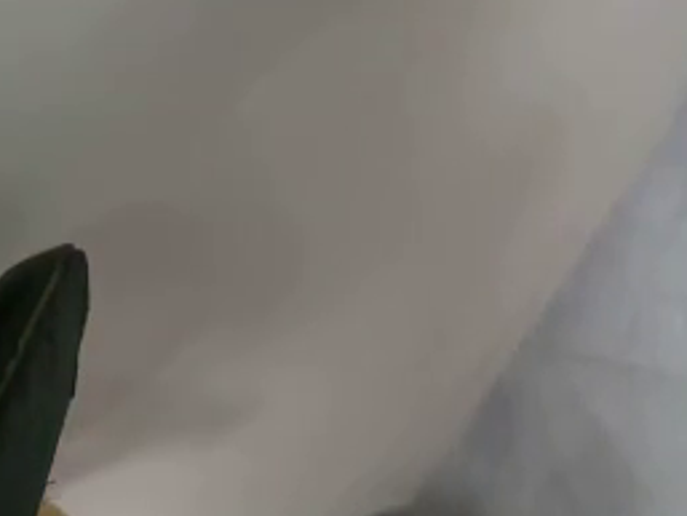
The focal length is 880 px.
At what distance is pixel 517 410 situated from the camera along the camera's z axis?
0.714 metres

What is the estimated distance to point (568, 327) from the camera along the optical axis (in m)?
0.718

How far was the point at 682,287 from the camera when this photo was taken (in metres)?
0.698

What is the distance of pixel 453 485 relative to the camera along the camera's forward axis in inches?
28.24

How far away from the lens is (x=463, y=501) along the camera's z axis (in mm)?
710

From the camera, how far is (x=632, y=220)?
723mm

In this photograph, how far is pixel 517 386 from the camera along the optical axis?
2.357 ft
